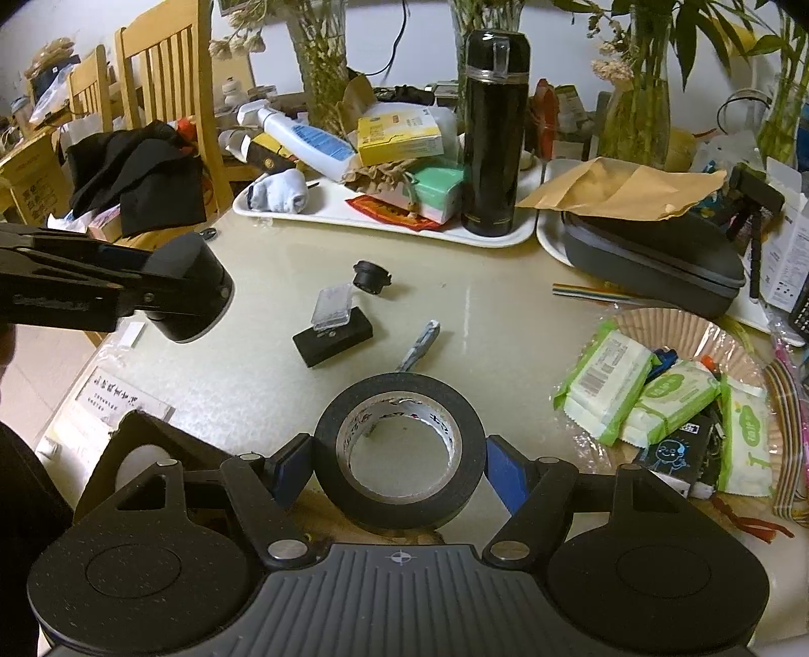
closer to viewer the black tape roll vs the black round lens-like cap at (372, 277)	the black tape roll
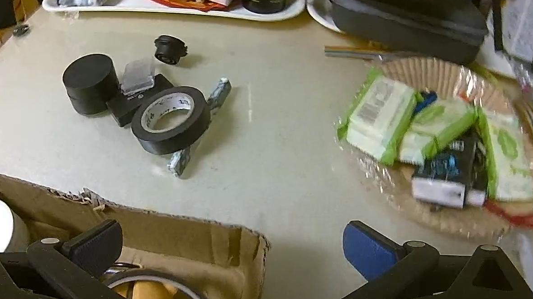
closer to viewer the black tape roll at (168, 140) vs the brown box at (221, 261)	the brown box
